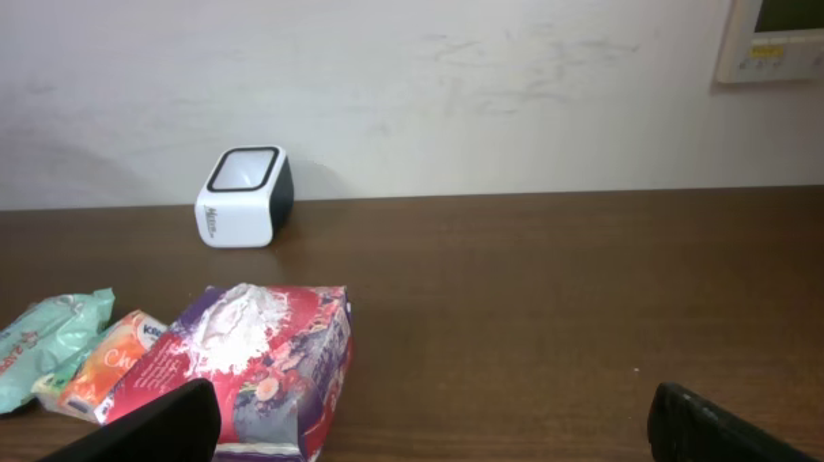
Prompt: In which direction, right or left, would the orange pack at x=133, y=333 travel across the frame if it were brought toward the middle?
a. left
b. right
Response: b

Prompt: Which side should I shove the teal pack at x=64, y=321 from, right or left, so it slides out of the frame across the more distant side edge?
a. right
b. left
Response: b

